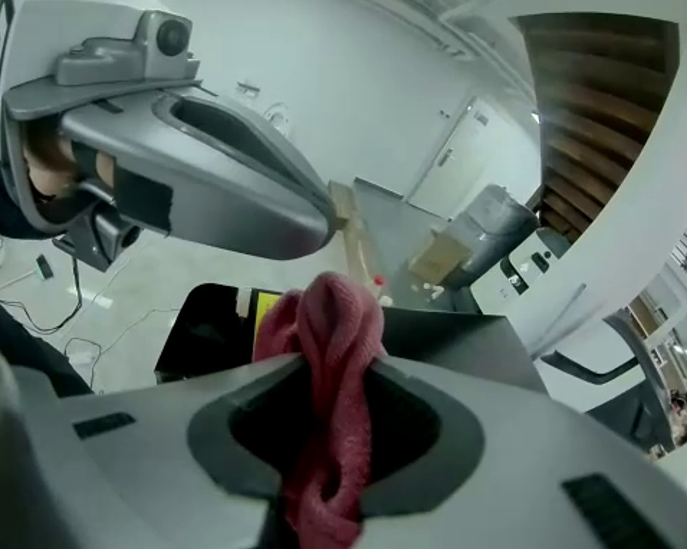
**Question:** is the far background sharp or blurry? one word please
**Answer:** blurry

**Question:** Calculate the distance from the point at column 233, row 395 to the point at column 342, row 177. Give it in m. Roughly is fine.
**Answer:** ~3.4 m.

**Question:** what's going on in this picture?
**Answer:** a grey gripper is holding a reddish-pink cloth in a white-walled room, with another grey gripper-like part at the upper left and boxes and a door in the background.

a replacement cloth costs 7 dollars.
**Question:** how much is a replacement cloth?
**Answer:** 7 dollars

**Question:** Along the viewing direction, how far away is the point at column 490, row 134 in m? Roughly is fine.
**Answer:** ~2.6 m.

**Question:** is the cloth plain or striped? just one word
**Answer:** plain

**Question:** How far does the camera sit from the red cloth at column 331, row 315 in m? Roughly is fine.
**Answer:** ~0.1 m.

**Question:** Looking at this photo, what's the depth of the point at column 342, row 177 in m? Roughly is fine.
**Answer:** ~3.1 m.

